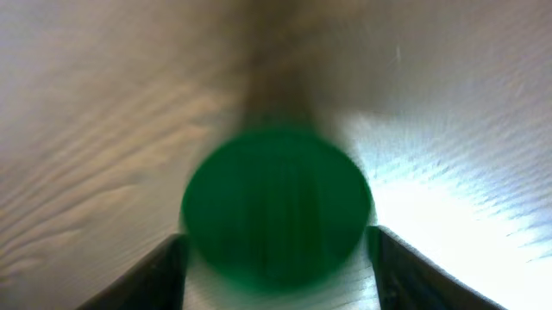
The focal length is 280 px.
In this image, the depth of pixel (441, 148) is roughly 15.5 centimeters.
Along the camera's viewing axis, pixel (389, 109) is 15.7 centimeters out.
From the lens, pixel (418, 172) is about 16.1 centimeters away.
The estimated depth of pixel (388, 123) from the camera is 15.9 centimeters.
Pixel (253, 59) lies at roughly 17.3 centimeters from the camera.
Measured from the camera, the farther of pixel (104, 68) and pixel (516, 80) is pixel (104, 68).
